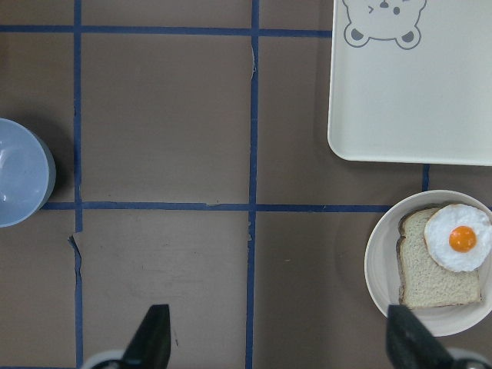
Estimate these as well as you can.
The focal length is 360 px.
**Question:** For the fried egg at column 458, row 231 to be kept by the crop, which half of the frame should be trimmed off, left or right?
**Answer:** left

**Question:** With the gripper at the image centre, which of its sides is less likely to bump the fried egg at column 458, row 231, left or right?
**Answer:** left

